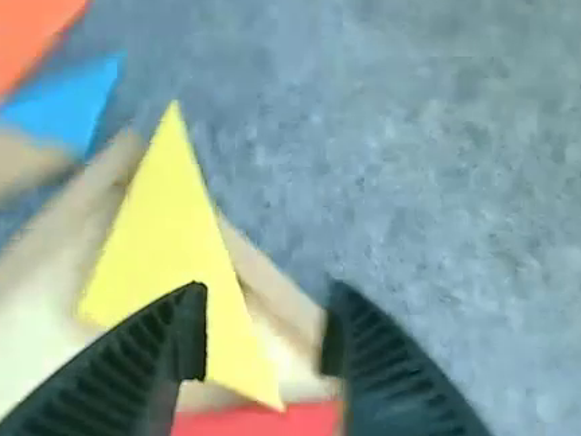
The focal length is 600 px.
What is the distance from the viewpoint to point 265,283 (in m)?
0.190

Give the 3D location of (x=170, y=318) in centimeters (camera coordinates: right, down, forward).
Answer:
(-2.2, 1.8, 11.0)

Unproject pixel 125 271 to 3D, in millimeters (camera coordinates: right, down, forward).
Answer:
(-50, 16, 181)

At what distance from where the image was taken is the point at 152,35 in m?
0.197

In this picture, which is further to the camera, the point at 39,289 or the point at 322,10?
the point at 322,10

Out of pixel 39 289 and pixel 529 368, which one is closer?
pixel 39 289

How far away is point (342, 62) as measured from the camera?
21.1cm

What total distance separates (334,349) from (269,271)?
3.10 inches

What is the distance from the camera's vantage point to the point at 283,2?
0.683ft

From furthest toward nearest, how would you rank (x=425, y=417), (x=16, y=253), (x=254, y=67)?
(x=254, y=67) > (x=16, y=253) > (x=425, y=417)

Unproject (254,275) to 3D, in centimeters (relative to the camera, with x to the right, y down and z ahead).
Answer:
(-1.1, 1.8, 18.9)

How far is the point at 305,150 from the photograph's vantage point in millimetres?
206

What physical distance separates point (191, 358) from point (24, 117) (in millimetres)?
106

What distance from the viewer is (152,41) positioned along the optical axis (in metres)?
0.197

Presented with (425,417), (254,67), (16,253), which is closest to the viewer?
(425,417)

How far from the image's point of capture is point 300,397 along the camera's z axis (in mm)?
194

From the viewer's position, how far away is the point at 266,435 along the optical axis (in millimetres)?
184

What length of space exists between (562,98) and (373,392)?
175 millimetres

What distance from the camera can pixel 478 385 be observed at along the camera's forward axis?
0.210 meters

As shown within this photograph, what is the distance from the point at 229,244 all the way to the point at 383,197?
0.058 metres

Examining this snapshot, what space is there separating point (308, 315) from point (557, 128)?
0.117 metres

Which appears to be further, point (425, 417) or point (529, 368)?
point (529, 368)

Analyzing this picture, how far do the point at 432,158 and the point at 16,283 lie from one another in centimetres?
14.2
